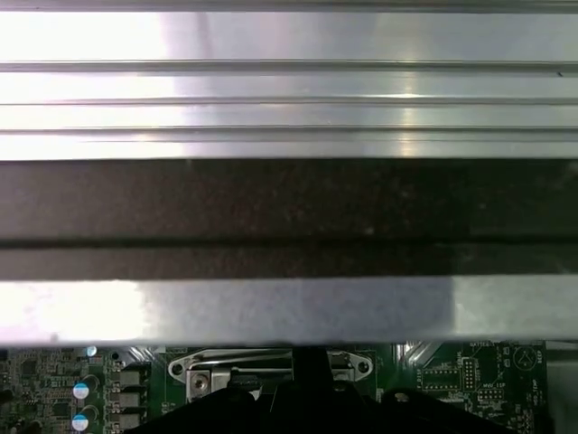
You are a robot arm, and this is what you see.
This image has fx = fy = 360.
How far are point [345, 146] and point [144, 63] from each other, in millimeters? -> 127 mm or so.
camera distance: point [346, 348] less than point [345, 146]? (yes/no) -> Yes
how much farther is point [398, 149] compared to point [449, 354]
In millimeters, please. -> Close to 30 mm.
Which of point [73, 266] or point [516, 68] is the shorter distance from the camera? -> That's point [73, 266].
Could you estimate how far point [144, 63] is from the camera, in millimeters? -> Depth: 207 mm.
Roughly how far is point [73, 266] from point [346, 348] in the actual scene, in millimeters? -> approx 165 mm
